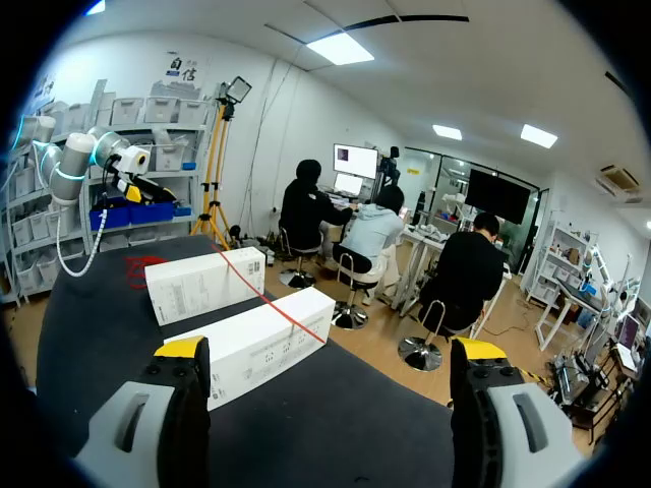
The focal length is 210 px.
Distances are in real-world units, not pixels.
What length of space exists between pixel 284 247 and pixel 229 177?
1.222 meters

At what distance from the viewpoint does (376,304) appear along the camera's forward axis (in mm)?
2015

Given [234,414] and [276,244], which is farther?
[276,244]

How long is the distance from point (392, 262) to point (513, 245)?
451.4cm

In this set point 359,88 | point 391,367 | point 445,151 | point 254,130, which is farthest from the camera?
point 445,151

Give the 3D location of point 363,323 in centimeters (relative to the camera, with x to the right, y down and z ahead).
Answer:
(26.7, 61.5, 166.6)

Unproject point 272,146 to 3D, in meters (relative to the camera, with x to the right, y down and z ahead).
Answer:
(-0.798, -1.379, 2.603)

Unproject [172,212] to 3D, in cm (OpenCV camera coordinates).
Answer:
(-138.4, -31.1, 148.2)

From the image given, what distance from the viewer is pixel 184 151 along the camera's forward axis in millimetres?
1660

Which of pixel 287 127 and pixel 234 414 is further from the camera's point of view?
pixel 287 127

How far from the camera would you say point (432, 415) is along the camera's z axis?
0.253 m

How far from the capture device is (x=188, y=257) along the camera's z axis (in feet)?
1.935

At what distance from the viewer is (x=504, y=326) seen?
1826 mm

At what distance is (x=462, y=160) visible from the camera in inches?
180.37

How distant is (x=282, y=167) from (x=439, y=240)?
230.5cm

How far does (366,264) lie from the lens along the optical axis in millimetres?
1326

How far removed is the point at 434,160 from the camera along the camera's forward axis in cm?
501.8

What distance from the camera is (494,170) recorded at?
13.437 feet

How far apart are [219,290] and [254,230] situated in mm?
2633

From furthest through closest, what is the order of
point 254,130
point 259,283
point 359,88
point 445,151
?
1. point 445,151
2. point 359,88
3. point 254,130
4. point 259,283

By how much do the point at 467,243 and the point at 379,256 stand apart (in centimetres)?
64.4

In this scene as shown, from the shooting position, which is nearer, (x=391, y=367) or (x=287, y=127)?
(x=391, y=367)

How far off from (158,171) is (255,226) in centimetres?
170.2
